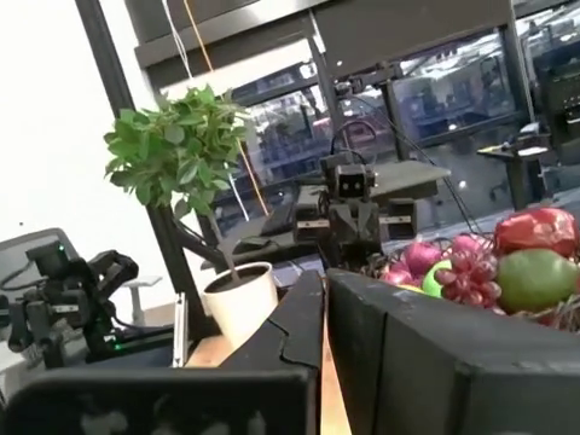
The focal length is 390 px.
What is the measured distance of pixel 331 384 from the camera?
534 mm

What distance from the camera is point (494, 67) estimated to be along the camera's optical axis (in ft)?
11.202

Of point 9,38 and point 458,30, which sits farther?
point 458,30

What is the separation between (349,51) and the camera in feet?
11.328

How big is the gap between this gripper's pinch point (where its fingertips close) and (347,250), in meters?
0.659

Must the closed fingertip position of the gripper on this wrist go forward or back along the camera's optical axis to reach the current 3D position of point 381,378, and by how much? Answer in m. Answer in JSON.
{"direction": "back", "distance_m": 0.043}

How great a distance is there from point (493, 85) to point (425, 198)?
2927mm

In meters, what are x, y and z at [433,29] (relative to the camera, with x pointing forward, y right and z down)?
(3.338, 1.224, -1.607)

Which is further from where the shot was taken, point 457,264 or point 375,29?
point 375,29

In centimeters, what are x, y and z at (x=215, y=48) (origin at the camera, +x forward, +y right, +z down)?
(352.8, -67.4, -152.7)

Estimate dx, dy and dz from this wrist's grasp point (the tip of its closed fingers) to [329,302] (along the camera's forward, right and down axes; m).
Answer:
(-0.014, 0.000, 0.002)

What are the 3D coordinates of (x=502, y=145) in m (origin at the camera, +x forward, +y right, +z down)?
(2.611, 1.415, -0.480)

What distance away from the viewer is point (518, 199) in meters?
2.571

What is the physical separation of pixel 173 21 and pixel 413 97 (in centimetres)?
224.4

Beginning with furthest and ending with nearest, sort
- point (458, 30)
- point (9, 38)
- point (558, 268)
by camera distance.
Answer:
point (458, 30) > point (9, 38) > point (558, 268)

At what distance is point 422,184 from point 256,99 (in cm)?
281.6

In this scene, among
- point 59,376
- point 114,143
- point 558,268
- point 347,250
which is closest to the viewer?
point 59,376

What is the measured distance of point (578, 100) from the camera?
2.057m

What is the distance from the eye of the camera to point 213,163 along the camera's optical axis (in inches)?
23.46

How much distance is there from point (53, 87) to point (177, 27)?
1677 millimetres

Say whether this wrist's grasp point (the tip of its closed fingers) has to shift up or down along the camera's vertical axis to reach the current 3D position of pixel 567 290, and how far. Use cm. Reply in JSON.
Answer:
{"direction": "down", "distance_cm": 5.2}

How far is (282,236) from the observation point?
4.091 ft

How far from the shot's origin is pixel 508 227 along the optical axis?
0.492m

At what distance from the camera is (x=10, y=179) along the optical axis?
2.118 metres

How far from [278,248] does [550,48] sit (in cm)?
356.1

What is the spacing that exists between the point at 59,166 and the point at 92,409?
8.062 ft

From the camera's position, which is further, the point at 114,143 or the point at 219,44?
the point at 219,44
